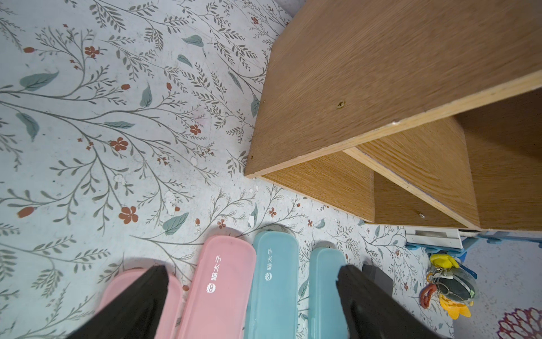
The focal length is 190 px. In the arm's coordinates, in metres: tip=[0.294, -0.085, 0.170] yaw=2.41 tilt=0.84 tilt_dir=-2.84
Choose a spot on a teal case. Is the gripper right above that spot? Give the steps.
Teal case: pixel (271, 310)
Where the gripper would land: (191, 239)
Error right in the image ≈ 0.105 m
Error up in the image ≈ -0.087 m
Image right, in the arm's axes = (cos(yaw), sin(yaw)) = (cos(2.41), sin(2.41)) = (-0.744, 0.668)
Image up, in the arm's axes = (-sin(yaw), cos(yaw)) = (-0.668, -0.744)
Move = error right * image right + error up * image up = 0.105 * (-0.744, 0.668) + (-0.087) * (-0.668, -0.744) = (-0.020, 0.135) m
New position = tip + move = (0.294, -0.085) + (-0.020, 0.135) = (0.274, 0.050) m
Distance to move = sqrt((-0.020)^2 + 0.135^2) = 0.136 m
Lined up (within 0.02 m)? 0.136 >= 0.02, so no
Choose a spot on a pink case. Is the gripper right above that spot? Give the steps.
Pink case: pixel (215, 308)
Where the gripper would land: (191, 239)
Error right in the image ≈ 0.028 m
Error up in the image ≈ -0.070 m
Image right, in the arm's axes = (cos(yaw), sin(yaw)) = (cos(2.41), sin(2.41)) = (-0.744, 0.668)
Image up, in the arm's axes = (-sin(yaw), cos(yaw)) = (-0.668, -0.744)
Move = error right * image right + error up * image up = 0.028 * (-0.744, 0.668) + (-0.070) * (-0.668, -0.744) = (0.026, 0.071) m
New position = tip + move = (0.294, -0.085) + (0.026, 0.071) = (0.320, -0.014) m
Distance to move = sqrt(0.026^2 + 0.071^2) = 0.076 m
Lined up (within 0.02 m)? 0.076 >= 0.02, so no
